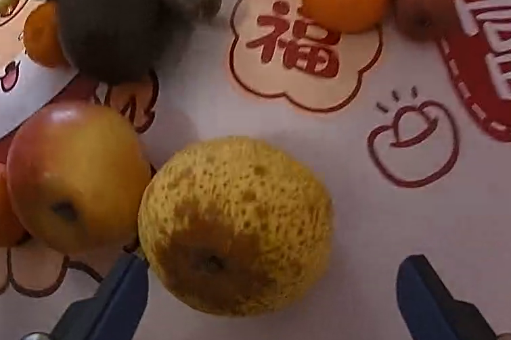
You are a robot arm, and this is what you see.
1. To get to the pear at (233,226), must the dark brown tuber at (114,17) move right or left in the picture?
Right
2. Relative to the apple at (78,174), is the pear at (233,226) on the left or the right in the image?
Right
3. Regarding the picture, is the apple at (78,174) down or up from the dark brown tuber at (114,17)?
Down
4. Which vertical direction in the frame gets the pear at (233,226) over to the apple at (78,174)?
Up
